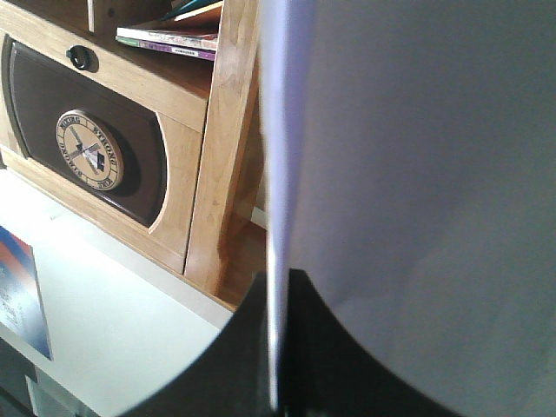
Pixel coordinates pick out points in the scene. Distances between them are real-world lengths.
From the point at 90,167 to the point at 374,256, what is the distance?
2.113 ft

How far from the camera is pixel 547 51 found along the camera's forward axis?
0.226 m

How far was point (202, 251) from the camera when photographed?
2.413ft

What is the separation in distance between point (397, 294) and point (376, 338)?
0.053 metres

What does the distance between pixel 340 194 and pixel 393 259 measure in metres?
0.047

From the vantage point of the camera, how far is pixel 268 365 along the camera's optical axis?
2.92 inches

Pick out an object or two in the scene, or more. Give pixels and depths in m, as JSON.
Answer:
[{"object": "wooden shelf", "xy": [221, 130], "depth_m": 0.567}]

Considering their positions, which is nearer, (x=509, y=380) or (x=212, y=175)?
(x=509, y=380)

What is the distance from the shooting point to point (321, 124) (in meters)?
0.260

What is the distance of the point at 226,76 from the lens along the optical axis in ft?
1.672

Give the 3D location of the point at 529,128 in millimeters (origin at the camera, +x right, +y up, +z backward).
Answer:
(139, 38, -238)

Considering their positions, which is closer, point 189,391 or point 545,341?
point 189,391

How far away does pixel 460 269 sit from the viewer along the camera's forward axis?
0.225m

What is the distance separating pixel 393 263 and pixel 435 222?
0.032 meters

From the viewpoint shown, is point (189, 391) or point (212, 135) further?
point (212, 135)

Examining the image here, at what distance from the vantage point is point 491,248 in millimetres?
228

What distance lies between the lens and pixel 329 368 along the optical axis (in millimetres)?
72

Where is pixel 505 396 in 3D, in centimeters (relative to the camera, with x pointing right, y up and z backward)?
(15.0, -13.2, -28.5)
